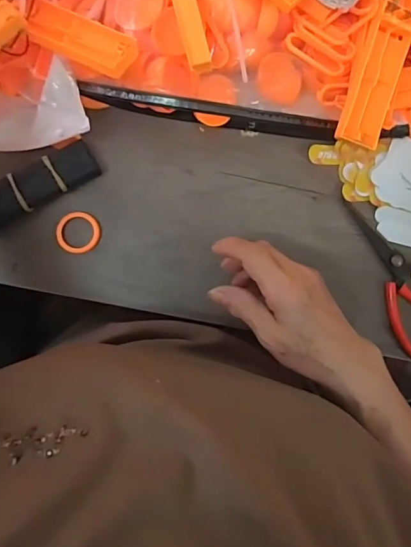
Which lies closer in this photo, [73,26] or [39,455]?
[39,455]

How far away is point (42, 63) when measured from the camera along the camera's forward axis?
0.348m

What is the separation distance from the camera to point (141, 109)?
0.373m

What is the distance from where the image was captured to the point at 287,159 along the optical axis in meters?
0.392

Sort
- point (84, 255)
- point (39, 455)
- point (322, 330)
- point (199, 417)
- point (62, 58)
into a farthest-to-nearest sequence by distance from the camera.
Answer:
point (84, 255)
point (62, 58)
point (322, 330)
point (199, 417)
point (39, 455)

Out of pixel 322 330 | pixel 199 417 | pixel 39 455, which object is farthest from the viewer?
pixel 322 330

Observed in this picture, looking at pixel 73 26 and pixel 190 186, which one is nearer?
pixel 73 26

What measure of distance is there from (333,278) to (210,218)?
124 millimetres

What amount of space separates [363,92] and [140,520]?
1.049 feet

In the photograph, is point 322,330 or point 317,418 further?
point 322,330

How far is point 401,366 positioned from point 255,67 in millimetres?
420

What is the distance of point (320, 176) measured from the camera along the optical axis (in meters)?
0.394

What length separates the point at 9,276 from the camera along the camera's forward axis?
0.389 metres

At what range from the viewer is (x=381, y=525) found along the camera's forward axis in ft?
0.775

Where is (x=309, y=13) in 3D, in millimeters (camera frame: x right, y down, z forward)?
(84, -211, 337)

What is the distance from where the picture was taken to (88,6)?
1.136 feet

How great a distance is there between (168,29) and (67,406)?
277 mm

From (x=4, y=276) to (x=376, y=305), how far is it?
12.76 inches

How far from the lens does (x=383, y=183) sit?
1.265ft

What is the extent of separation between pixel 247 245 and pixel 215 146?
0.121 m

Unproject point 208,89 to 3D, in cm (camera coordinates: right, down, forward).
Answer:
(0.3, -15.9, 37.1)

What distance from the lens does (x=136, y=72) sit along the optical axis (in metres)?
0.342

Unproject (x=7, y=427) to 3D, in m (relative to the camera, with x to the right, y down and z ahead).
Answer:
(-0.096, 0.074, 0.235)
